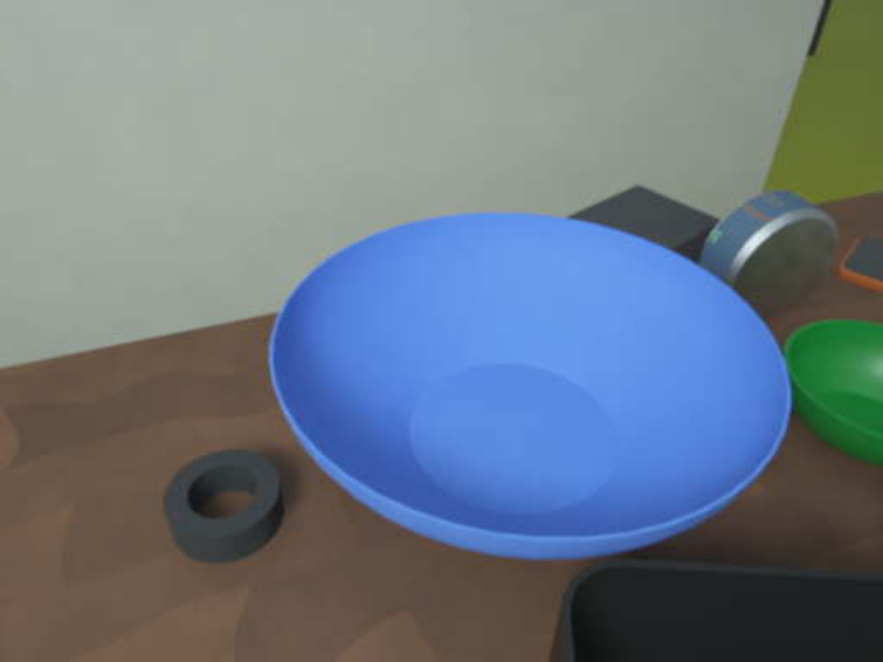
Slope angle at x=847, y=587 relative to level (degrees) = 88
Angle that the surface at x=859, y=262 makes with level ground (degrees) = 0
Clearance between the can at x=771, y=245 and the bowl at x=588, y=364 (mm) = 55
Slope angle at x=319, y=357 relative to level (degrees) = 48
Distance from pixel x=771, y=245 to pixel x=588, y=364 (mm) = 137
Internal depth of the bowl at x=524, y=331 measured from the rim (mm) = 68
